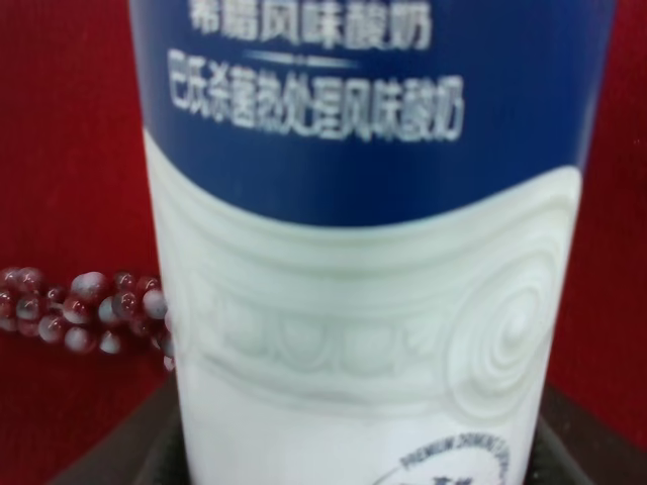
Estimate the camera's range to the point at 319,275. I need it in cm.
6.4
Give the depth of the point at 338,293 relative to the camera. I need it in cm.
6.5
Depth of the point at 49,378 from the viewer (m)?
0.409
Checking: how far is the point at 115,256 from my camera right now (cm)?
41.8
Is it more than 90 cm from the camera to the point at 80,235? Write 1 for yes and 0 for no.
0
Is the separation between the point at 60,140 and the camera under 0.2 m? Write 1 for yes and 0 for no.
0
